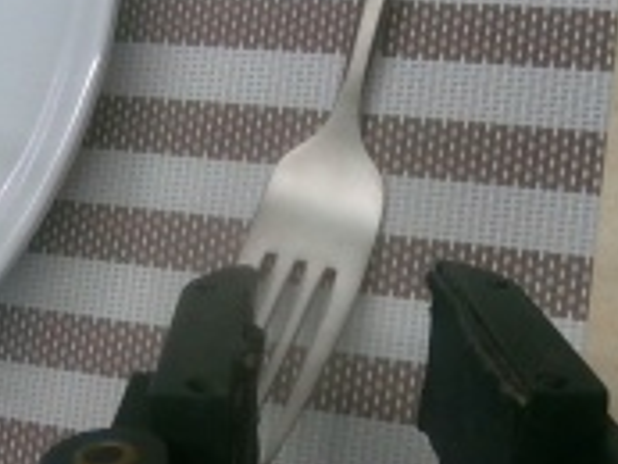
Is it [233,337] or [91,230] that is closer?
[233,337]

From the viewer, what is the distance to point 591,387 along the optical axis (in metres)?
0.07

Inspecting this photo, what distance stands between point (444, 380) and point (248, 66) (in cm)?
8.4

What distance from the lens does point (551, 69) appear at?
14.6cm

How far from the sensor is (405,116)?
0.15 metres

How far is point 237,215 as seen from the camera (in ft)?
0.49

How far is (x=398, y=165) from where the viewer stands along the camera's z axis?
0.485ft

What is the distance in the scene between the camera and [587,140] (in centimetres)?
14.3

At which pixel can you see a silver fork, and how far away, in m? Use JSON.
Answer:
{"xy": [330, 194], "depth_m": 0.147}

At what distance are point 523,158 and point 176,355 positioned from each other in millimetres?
87

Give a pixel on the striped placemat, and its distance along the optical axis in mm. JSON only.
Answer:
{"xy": [516, 73], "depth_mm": 147}

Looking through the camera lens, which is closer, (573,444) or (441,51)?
(573,444)

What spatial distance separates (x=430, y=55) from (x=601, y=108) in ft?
0.11

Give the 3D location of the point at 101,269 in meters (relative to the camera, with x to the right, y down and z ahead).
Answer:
(-0.042, 0.008, 0.154)

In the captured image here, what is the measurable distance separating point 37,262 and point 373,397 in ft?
0.24

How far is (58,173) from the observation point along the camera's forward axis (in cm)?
13.8

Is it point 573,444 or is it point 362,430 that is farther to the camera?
point 362,430

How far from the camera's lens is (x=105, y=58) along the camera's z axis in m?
0.14

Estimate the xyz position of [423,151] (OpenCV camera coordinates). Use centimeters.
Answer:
(2.1, -1.5, 14.7)
